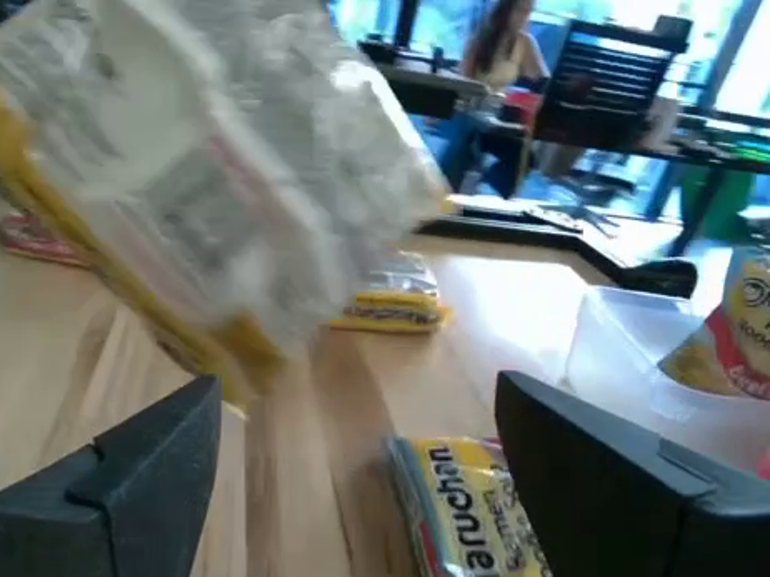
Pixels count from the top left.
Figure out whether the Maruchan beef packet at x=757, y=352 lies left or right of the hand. Pretty sure it's right.
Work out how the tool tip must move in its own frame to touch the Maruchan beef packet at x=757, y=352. Go 27.2 centimetres right, 9.6 centimetres down and 21.3 centimetres forward.
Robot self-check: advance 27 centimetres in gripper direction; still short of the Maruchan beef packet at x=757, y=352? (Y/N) N
